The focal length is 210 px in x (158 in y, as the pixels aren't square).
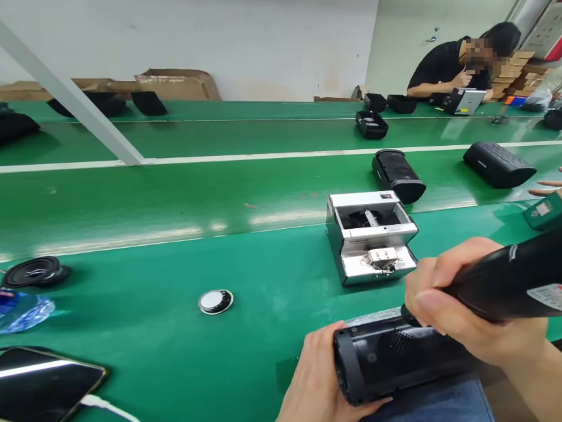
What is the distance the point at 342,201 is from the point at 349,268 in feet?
0.501

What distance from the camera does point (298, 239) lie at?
47.6 cm

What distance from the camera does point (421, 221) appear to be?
0.470 meters

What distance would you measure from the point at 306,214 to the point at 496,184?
635mm

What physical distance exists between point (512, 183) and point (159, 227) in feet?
3.280

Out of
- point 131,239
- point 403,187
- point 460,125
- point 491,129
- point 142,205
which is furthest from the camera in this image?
point 491,129

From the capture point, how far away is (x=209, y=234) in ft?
1.744

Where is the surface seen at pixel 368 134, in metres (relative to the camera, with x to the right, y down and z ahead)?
(0.361, -0.424, 0.849)

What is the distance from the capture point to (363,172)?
0.685 metres

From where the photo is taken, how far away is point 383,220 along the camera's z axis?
38.8 cm

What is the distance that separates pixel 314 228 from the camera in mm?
490

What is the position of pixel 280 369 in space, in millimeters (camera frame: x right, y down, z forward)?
(-2, 304, 299)

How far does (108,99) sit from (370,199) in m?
1.410

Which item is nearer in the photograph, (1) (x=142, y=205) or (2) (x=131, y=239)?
(2) (x=131, y=239)

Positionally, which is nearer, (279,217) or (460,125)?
(279,217)

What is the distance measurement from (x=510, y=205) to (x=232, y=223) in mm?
776

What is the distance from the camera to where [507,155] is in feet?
1.702

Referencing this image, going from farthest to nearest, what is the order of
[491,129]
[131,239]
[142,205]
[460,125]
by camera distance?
[491,129]
[460,125]
[142,205]
[131,239]

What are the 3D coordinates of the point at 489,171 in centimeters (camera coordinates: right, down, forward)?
(66.1, -17.6, 54.3)

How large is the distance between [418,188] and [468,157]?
15.86 inches

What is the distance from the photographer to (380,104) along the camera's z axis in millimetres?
1200

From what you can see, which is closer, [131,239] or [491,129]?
[131,239]

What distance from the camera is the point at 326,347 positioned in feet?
0.829
